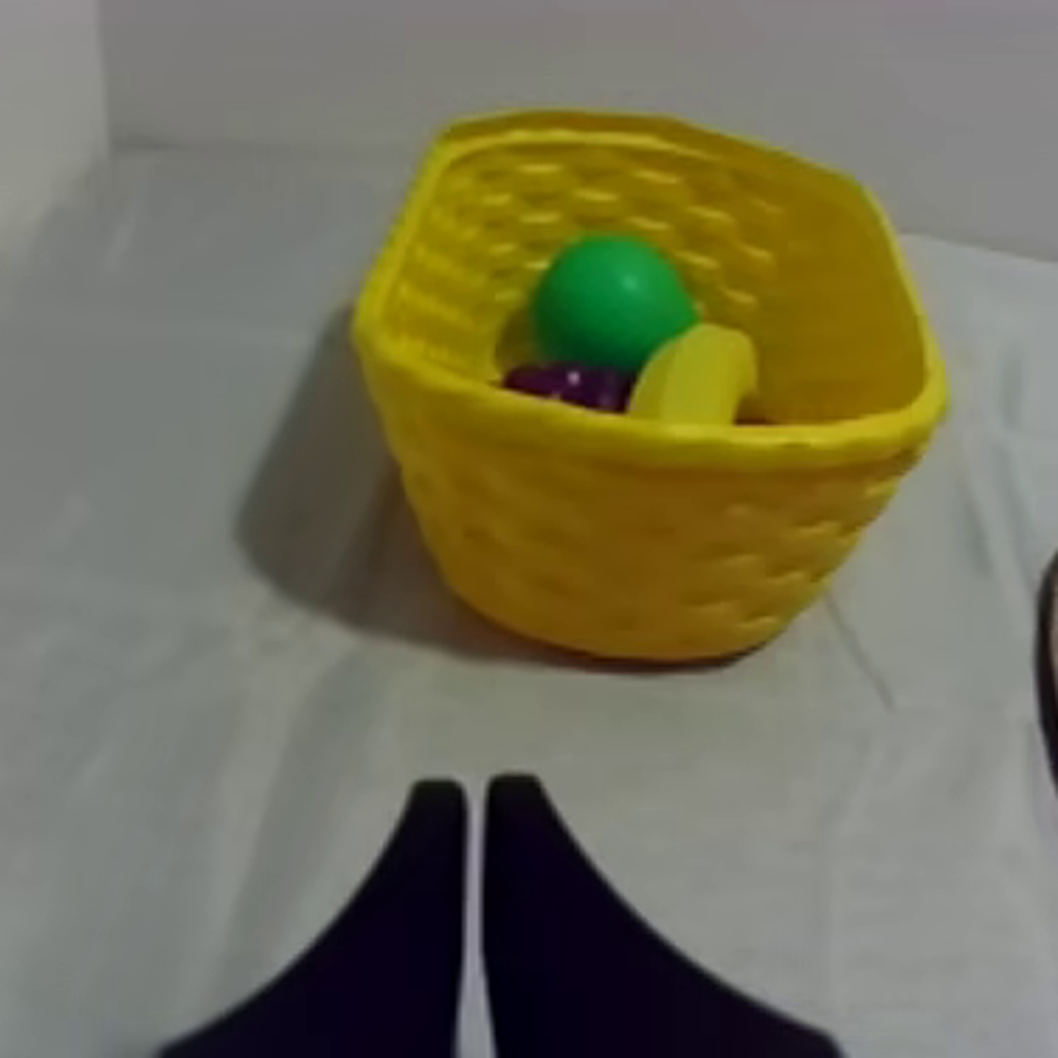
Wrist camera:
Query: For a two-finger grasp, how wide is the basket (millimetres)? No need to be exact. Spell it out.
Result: one hundred seventy millimetres
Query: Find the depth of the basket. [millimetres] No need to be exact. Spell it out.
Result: three hundred eight millimetres
